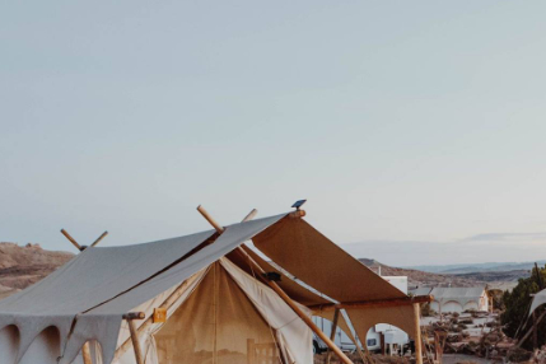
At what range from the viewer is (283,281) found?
1045 centimetres

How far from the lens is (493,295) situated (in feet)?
140

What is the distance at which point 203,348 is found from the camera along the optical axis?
9.78m

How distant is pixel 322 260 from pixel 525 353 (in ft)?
38.0

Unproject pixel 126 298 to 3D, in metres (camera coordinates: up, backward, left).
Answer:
(-1.41, -7.72, 1.71)

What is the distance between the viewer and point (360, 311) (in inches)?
424

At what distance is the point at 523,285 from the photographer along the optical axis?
21842 millimetres

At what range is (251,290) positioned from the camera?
10.1m

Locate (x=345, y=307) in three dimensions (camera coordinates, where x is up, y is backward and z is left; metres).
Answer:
(-2.17, -10.55, -1.26)

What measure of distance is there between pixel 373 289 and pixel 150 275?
353cm

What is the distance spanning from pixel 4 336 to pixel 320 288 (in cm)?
571

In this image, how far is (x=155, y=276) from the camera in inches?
347

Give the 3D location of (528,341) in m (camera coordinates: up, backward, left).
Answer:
(-5.45, -19.89, -8.72)

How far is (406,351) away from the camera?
22240 mm

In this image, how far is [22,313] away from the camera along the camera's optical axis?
9.74 m

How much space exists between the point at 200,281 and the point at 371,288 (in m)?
2.72
